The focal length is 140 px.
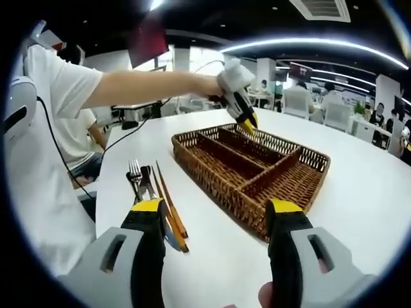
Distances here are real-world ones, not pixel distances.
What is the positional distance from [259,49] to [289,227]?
18.127 ft

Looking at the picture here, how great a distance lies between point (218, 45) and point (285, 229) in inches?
216.48

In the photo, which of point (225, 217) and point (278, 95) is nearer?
point (225, 217)

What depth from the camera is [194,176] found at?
283 millimetres

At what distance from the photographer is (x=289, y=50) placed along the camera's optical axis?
333.9 cm

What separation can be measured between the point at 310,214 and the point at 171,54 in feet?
15.392

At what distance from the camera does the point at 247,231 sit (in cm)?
15.6

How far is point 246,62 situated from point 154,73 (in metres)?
5.767

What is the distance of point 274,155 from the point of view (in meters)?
0.302

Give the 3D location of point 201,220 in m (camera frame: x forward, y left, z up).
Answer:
(0.179, 0.017, -0.114)

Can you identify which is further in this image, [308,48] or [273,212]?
[308,48]

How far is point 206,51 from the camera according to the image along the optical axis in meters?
4.072

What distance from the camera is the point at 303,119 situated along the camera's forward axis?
2.842ft

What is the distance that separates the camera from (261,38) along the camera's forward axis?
299.3 cm

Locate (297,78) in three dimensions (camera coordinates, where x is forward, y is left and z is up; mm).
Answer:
(2419, -1961, 1522)

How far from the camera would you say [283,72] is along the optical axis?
10.851 ft
